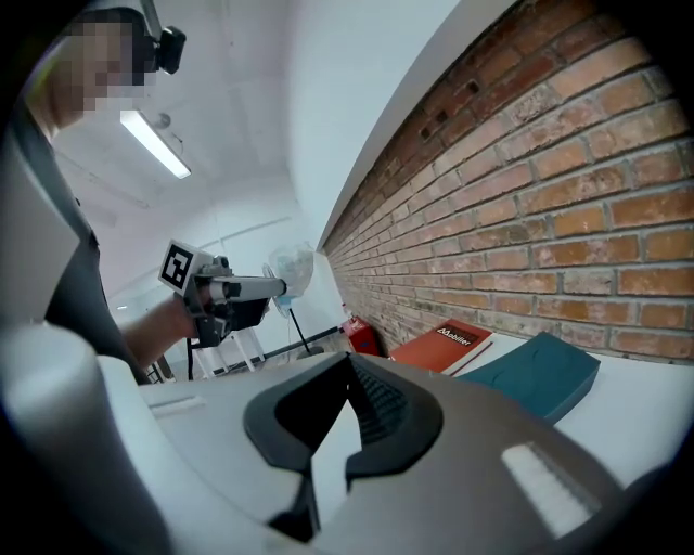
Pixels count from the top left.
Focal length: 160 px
quick q: the point at <213, 221> under 500 centimeters from the cam?
yes
At what distance from the camera does the wad at <291, 268> appear? Tell me briefly.
The wad at <291, 268> is at a depth of 22.6 centimeters.
What's the camera depth reading for the point at <223, 185>? Tell me briefly.
Looking through the camera, the point at <223, 185> is about 227.6 centimeters away.
